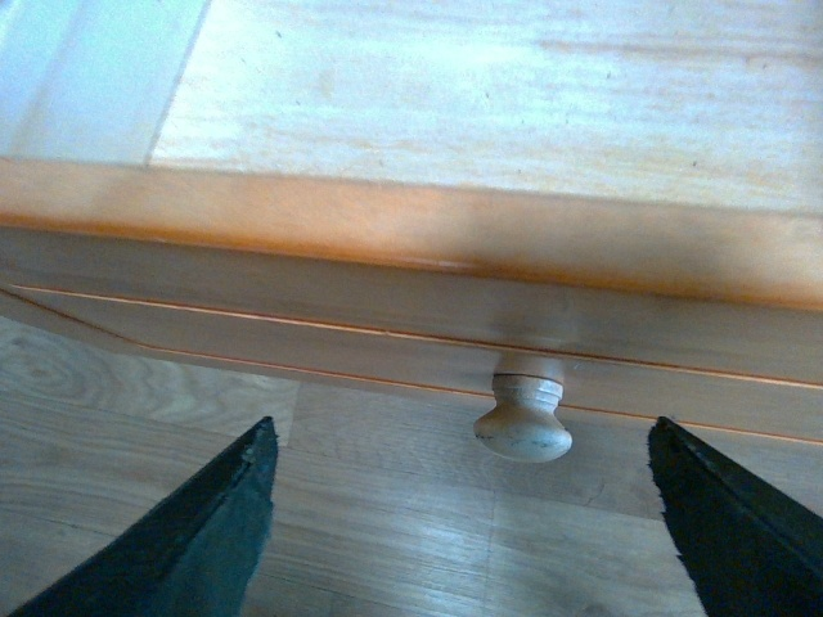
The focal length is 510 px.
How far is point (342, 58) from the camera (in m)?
0.22
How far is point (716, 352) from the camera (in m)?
0.08
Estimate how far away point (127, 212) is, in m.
0.08
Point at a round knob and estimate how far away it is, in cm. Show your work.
Pixel: (524, 417)
Edges: (518, 462), (532, 377)
Size in the image = sqrt((532 - 518)^2 + (462 - 377)^2) = 86 px
True size: about 2.1 cm
Depth = focal length * true size / size in the image = 510 * 2.1 / 86 = 12.5 cm
